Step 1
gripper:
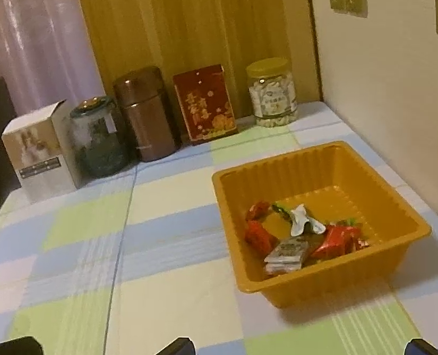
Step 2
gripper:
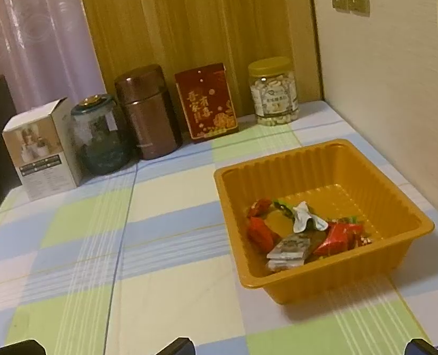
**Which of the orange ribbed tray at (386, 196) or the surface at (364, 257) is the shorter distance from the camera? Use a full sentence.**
Between the orange ribbed tray at (386, 196) and the surface at (364, 257), the one that comes first in depth is the surface at (364, 257).

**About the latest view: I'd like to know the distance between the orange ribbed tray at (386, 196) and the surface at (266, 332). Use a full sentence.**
Going straight from the orange ribbed tray at (386, 196) to the surface at (266, 332) covers 22 centimeters.

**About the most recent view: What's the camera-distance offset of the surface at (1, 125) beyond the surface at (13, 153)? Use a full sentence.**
The additional distance from the camera to the surface at (1, 125), beyond the surface at (13, 153), is 28 centimeters.

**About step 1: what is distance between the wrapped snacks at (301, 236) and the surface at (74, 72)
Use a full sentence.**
The distance from the wrapped snacks at (301, 236) to the surface at (74, 72) is 154 centimeters.

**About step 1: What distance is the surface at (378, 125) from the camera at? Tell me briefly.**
The surface at (378, 125) is at a depth of 65 centimeters.

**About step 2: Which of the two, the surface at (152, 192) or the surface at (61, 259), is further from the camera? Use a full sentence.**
Of the surface at (152, 192) and the surface at (61, 259), the one with the larger depth is the surface at (152, 192).

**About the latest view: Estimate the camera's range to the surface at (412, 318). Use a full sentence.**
Measured from the camera, the surface at (412, 318) is 35 centimeters away.

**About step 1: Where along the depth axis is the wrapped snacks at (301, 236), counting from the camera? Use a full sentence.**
Along the camera's viewing axis, the wrapped snacks at (301, 236) are 48 centimeters out.

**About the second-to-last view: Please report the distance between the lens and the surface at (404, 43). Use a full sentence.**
The distance from the camera to the surface at (404, 43) is 49 centimeters.

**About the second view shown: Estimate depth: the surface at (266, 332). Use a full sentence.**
The camera sees the surface at (266, 332) at a depth of 39 centimeters.

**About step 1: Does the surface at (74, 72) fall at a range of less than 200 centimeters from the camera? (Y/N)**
Y.

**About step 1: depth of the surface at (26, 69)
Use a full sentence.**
The estimated depth of the surface at (26, 69) from the camera is 163 centimeters.

